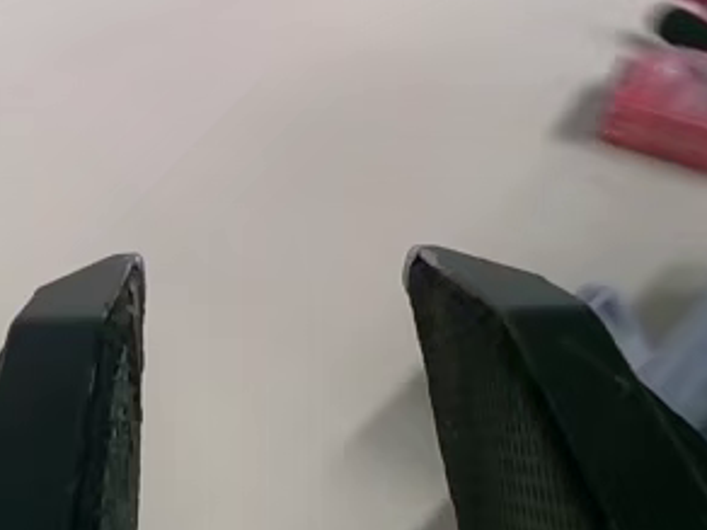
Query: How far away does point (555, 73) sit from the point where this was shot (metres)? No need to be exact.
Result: 0.35
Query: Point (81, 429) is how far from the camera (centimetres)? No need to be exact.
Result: 7
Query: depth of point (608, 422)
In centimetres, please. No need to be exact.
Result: 7
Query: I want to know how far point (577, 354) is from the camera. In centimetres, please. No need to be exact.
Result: 8
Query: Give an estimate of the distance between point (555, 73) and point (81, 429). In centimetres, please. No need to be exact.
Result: 31
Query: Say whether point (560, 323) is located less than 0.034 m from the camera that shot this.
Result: No
